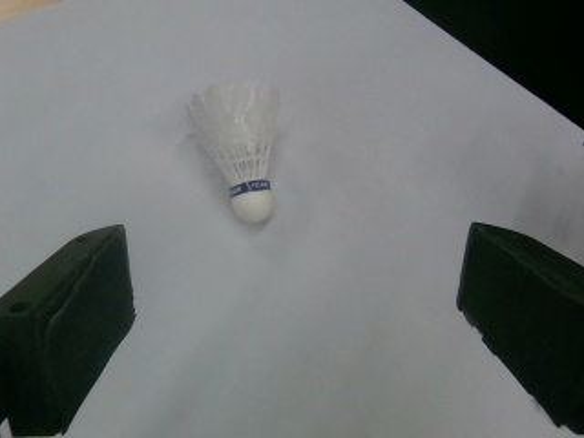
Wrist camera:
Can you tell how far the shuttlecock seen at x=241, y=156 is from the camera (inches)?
9.4 inches.

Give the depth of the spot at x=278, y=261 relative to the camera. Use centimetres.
24.7 centimetres.

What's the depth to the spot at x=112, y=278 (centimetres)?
8.1 centimetres.

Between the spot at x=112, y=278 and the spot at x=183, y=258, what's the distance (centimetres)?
14.9 centimetres.

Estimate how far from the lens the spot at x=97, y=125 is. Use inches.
9.7 inches.

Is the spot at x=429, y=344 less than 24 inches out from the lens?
Yep.

